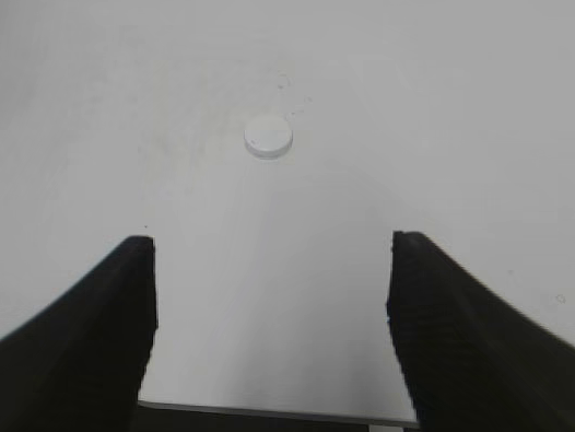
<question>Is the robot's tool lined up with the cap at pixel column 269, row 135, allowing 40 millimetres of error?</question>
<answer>No.</answer>
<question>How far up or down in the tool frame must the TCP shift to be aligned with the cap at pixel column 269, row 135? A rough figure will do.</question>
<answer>Shift 0.09 metres down.</answer>
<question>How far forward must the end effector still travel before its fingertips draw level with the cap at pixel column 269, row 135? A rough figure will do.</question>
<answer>Around 0.31 metres forward.</answer>
